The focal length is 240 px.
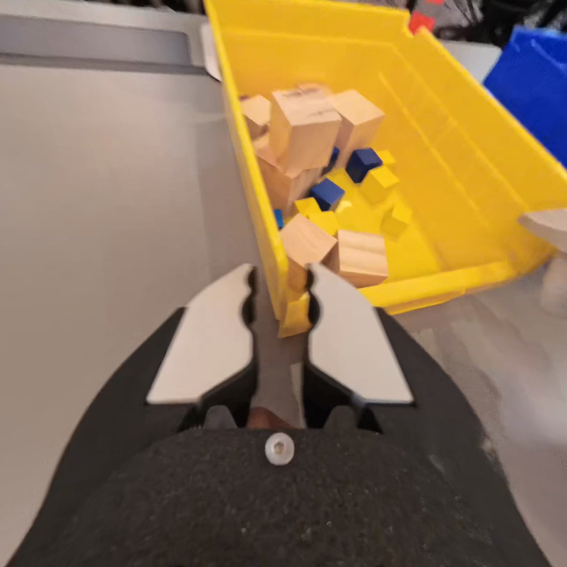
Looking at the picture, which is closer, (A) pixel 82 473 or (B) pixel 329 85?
(A) pixel 82 473

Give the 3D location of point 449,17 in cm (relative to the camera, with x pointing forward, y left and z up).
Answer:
(255.2, -178.2, 285.2)

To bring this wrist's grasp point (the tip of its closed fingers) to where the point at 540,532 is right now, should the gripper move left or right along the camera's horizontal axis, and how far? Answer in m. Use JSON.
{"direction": "right", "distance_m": 0.170}

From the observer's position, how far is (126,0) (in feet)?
5.242

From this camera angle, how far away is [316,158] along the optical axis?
0.188 meters

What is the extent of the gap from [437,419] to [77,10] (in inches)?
24.24

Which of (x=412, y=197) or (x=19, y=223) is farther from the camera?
(x=412, y=197)

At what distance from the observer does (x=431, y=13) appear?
1.314 meters

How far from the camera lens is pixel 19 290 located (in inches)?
6.83

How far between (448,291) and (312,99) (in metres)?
0.165

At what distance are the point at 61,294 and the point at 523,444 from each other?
1.188 feet

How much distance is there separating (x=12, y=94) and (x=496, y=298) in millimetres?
545

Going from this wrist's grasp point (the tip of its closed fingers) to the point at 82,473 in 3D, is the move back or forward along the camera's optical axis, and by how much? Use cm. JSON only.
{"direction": "back", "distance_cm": 9.5}

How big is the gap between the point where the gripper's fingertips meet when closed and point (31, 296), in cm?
18.5

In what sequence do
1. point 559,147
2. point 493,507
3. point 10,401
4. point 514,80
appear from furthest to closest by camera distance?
point 514,80 → point 559,147 → point 10,401 → point 493,507

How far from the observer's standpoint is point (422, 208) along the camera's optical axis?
0.256m

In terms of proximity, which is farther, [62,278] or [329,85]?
[329,85]

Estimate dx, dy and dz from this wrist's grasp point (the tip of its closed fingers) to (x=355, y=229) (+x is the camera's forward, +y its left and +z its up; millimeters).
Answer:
(99, -74, 46)

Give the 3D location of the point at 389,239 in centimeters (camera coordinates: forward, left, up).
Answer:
(24.4, -10.9, 4.6)

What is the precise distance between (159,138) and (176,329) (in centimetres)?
26.7

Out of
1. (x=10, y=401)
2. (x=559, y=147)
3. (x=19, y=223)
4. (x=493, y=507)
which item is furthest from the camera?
(x=559, y=147)

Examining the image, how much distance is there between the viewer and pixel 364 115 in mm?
240

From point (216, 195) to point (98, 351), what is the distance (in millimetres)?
166

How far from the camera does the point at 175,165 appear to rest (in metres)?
0.247

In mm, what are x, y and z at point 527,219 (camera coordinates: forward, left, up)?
(160, -164, 43)

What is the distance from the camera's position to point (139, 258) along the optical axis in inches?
7.77

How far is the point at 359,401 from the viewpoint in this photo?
0.203ft
